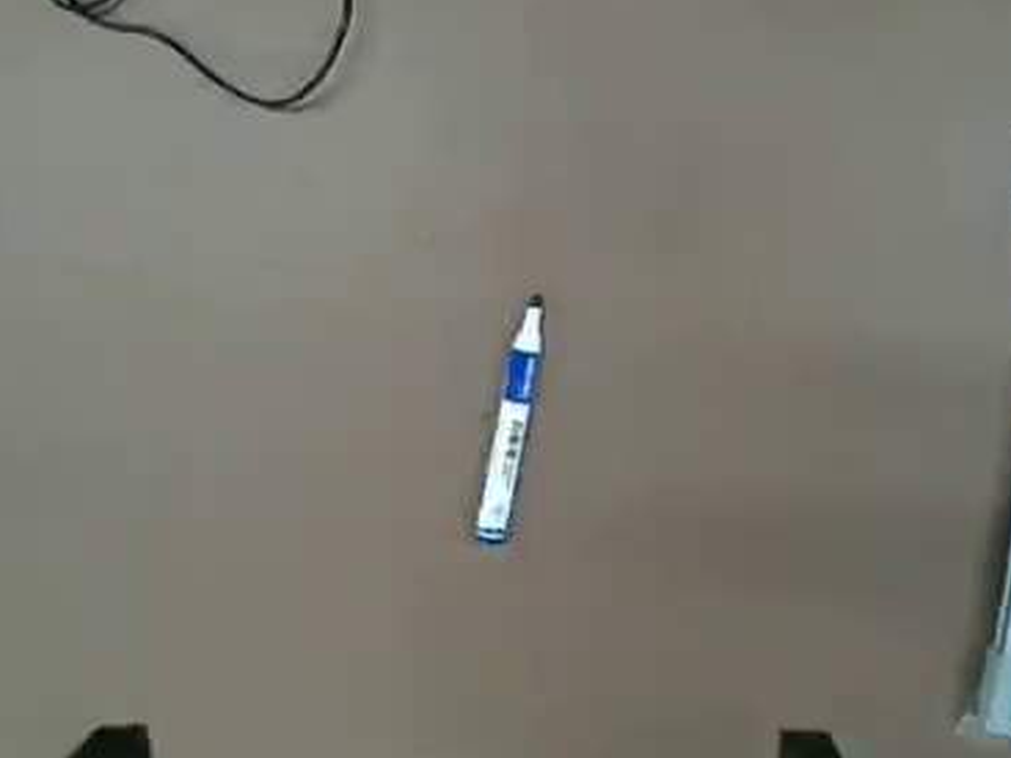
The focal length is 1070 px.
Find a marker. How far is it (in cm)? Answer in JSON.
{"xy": [527, 345], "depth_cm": 56.7}
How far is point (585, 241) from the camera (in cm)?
56.8
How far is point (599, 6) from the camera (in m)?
0.552
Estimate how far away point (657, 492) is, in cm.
58.4
